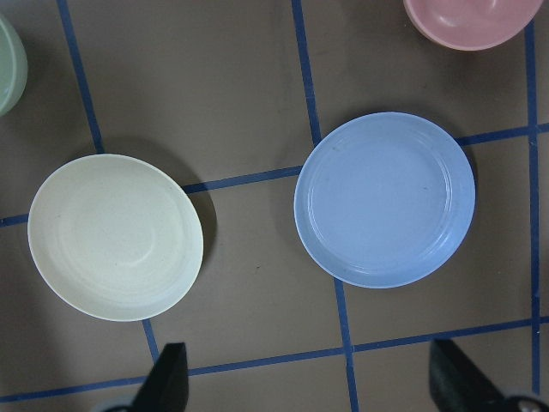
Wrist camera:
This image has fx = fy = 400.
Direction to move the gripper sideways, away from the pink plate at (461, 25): left.
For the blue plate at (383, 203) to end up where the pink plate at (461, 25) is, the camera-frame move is 67 mm right, 186 mm up and 55 mm back.
